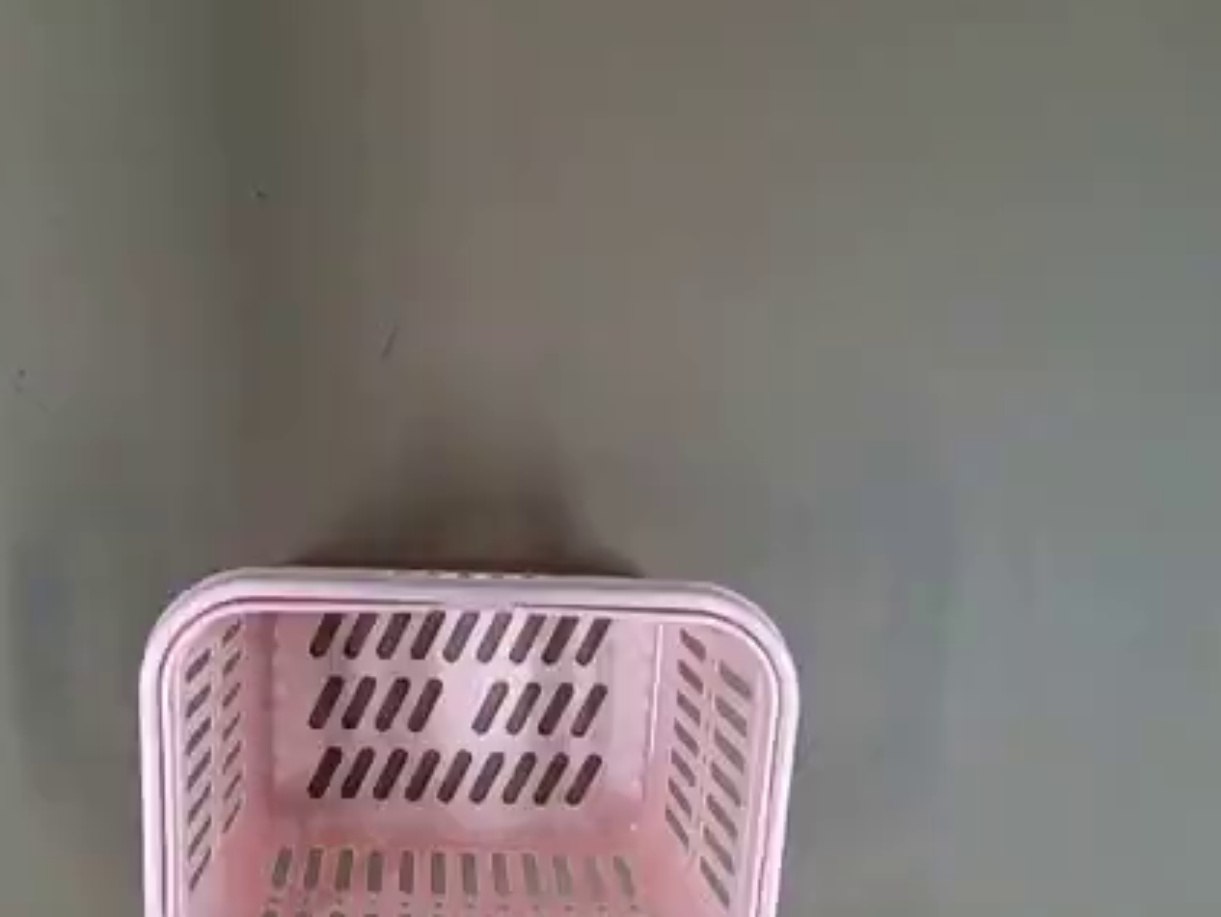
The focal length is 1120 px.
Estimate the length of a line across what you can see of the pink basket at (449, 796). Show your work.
True size ≈ 27.7 cm
Opposite edges: (143, 791), (785, 806)
Size in pixels = √((785 − 143)² + (806 − 791)²) = 642 px
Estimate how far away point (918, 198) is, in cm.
57.2
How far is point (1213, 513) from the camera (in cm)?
60.7
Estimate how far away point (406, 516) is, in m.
0.603
